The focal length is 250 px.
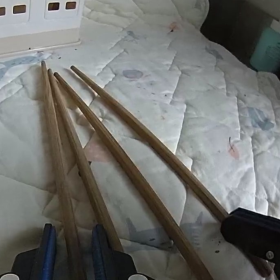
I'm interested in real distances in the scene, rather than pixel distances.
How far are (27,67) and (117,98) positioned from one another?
0.09 m

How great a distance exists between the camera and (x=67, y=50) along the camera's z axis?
0.873 feet

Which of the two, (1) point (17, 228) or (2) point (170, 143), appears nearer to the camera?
(1) point (17, 228)

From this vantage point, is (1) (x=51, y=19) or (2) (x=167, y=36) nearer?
(1) (x=51, y=19)

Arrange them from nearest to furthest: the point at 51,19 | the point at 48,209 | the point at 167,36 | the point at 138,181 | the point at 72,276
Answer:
the point at 72,276 → the point at 48,209 → the point at 138,181 → the point at 51,19 → the point at 167,36

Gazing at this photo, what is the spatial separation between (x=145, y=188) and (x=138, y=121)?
60 millimetres

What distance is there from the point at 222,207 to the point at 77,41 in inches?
9.72

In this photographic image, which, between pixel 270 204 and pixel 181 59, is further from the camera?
pixel 181 59

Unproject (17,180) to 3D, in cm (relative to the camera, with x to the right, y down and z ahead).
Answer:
(-6.9, 2.2, 12.8)

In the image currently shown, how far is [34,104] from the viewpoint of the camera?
7.09 inches

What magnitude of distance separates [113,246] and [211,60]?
0.34m

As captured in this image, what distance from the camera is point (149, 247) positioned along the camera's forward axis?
12.6 centimetres

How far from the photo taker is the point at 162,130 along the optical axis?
0.20 m

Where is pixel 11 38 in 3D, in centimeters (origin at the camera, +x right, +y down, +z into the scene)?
(-12.6, -11.0, 22.1)

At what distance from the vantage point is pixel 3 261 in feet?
0.31

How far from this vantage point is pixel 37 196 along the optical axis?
0.411 ft

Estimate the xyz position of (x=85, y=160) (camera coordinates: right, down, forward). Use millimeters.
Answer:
(-33, 13, 149)

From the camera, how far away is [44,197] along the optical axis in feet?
0.41

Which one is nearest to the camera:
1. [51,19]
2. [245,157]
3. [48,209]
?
[48,209]

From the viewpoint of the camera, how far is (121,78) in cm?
24.7

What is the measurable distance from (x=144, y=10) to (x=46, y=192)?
37.2 cm

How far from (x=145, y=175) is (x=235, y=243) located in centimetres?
7.3

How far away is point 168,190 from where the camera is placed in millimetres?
158
